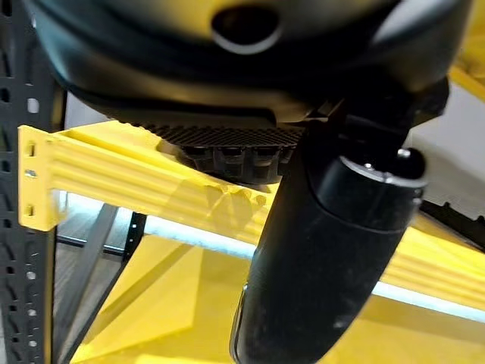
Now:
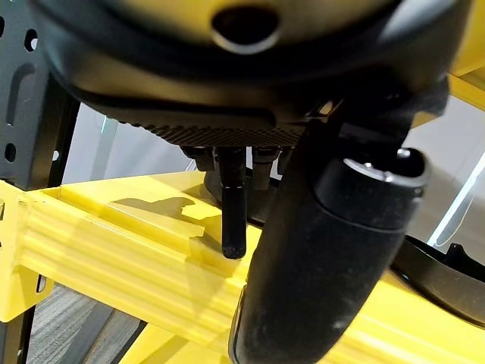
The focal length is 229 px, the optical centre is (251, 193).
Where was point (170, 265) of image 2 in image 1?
[163, 176]
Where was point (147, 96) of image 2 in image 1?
on the gripper
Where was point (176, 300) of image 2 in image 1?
[170, 198]
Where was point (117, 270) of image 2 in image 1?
[127, 183]
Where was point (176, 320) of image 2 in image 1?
[171, 210]
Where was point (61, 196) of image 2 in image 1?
[73, 137]
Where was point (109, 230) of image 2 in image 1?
[117, 156]
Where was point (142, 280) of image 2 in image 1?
[146, 188]
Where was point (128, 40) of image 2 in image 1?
on the gripper
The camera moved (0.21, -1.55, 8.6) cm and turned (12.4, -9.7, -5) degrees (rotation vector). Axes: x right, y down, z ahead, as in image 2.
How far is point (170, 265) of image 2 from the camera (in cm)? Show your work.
Match in image 1: (163, 176)
Lens distortion: small
Without the rotation = (163, 176) rotated by (-12.4, 9.7, 5) degrees = (205, 220)
Disparity in y = 220 - 265 = -45 px
Pixels from centre = 220 - 193 = 27 px
Depth = (focal length * move down - pixels from centre * move ahead) / disparity = (229 * (-1.55) - 27 * 8.6) / (-45) = (-354.95 - 232.2) / (-45) = -587.15 / (-45) = 13.0 cm
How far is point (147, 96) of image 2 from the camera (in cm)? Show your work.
Match in image 1: it moves with the camera, so can't triangulate
Estimated depth ~ 5.4 cm
